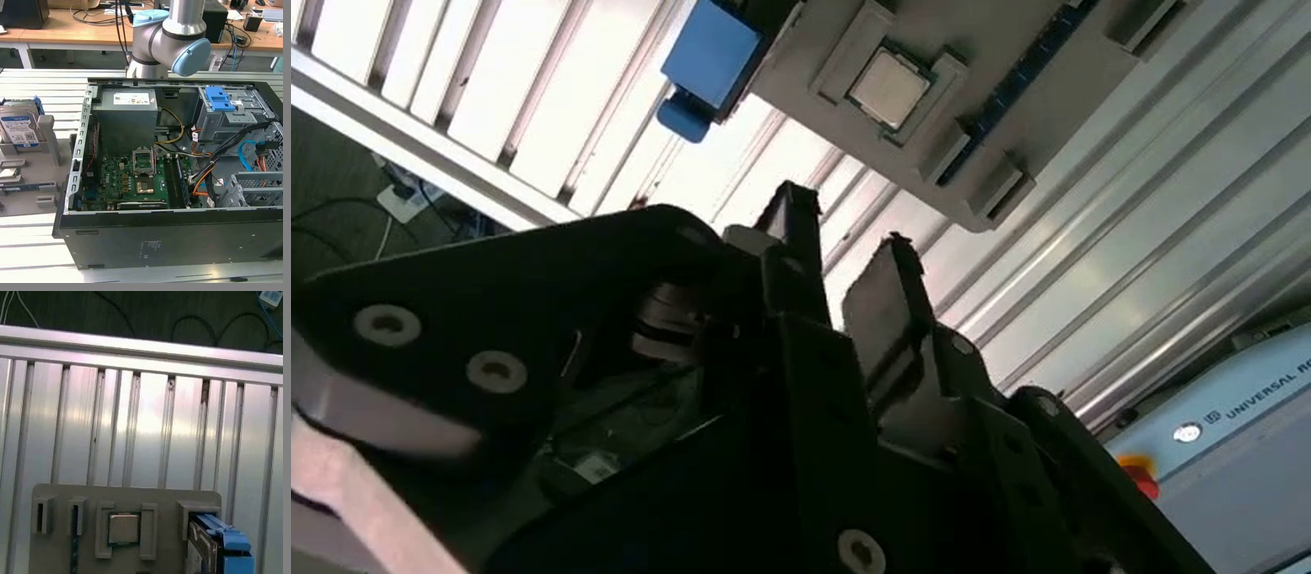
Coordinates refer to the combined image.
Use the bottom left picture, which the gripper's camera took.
In the comparison between the disk at [220, 557] and the spot at pixel [213, 451], the closer to the camera is the disk at [220, 557].
As the crow flies, the grey holder at [56, 572] to the disk at [220, 557] is 21.2 cm.
The camera sees the grey holder at [56, 572] at a depth of 35.3 cm.
The segment joining the spot at pixel [72, 497] and the spot at pixel [267, 461] has a length of 22.5 cm.
